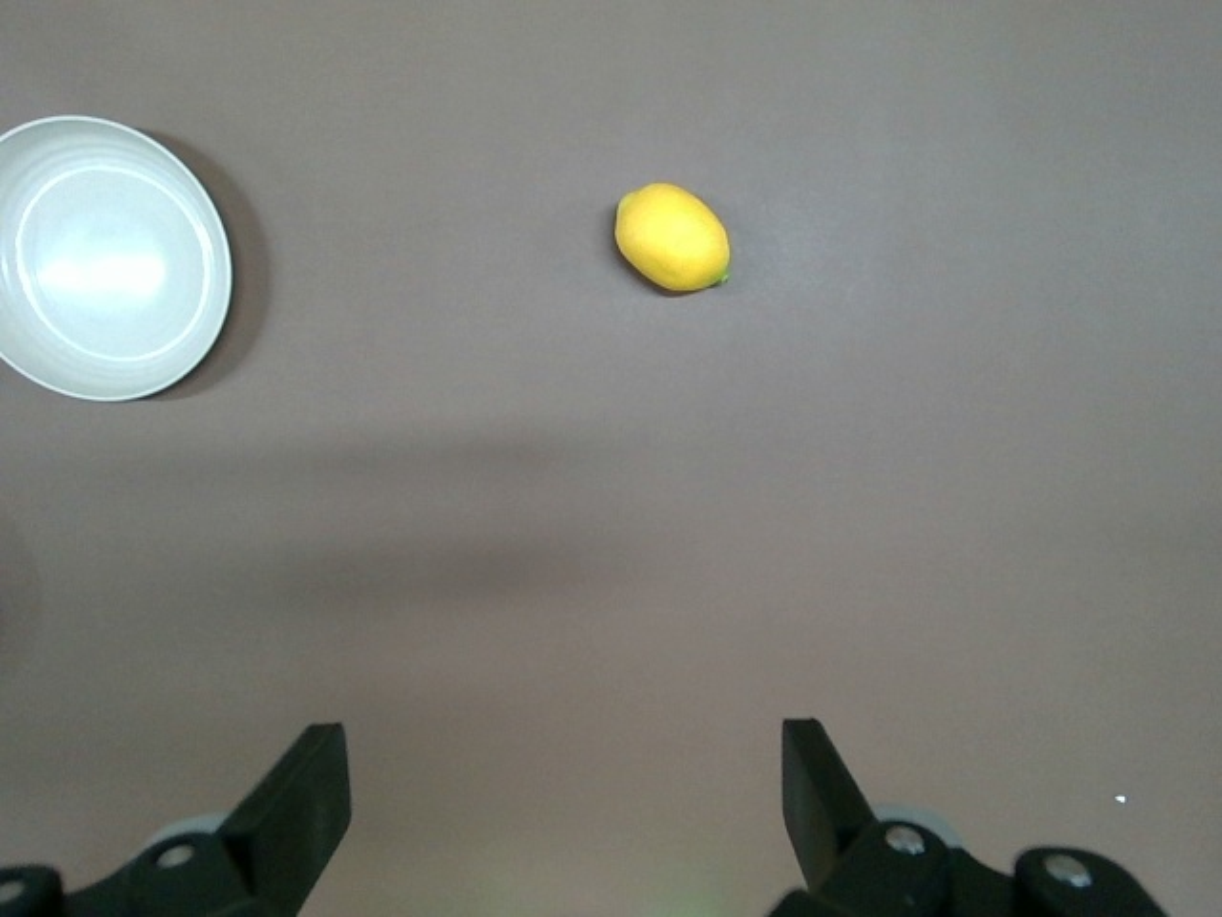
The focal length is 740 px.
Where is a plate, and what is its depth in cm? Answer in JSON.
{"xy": [117, 268], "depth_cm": 54.5}
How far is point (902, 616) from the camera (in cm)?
60.5
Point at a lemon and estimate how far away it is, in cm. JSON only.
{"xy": [669, 234], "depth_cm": 50.9}
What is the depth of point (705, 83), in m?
0.528
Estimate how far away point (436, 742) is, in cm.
62.5
